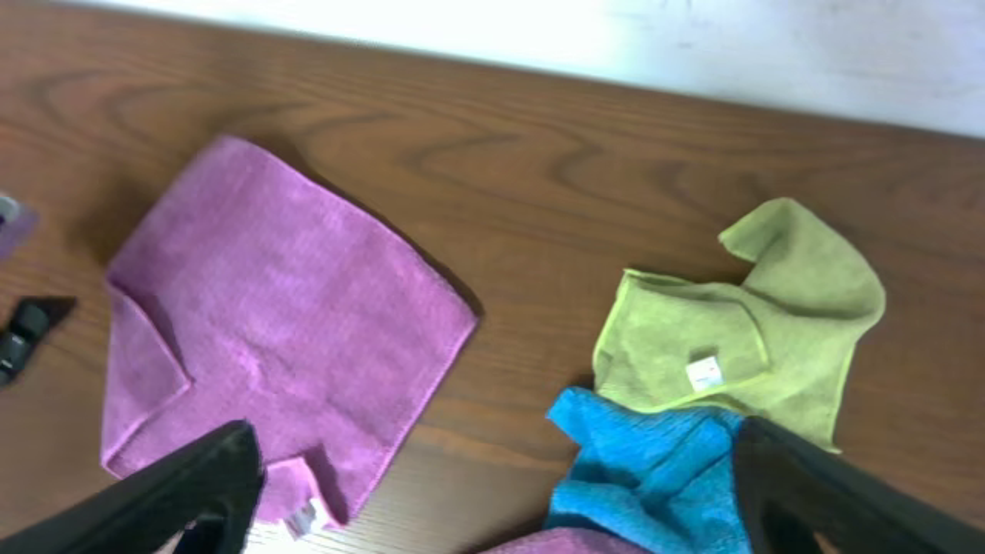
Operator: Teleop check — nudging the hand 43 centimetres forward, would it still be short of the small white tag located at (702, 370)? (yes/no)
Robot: No.
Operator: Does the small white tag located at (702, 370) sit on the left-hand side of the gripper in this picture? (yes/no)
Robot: No.
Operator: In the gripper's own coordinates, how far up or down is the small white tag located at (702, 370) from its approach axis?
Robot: The gripper should go 14.5 centimetres down.
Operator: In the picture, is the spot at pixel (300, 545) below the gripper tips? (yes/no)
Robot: Yes.
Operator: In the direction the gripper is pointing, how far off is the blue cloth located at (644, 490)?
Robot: 19.7 centimetres or so.
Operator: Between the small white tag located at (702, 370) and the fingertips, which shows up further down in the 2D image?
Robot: In the 2D image, the fingertips appear further down.
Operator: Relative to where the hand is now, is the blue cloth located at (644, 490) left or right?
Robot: Confirmed: right.
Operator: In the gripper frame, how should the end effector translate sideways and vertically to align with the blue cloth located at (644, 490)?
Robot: Move 11.4 centimetres right and 22.6 centimetres down.
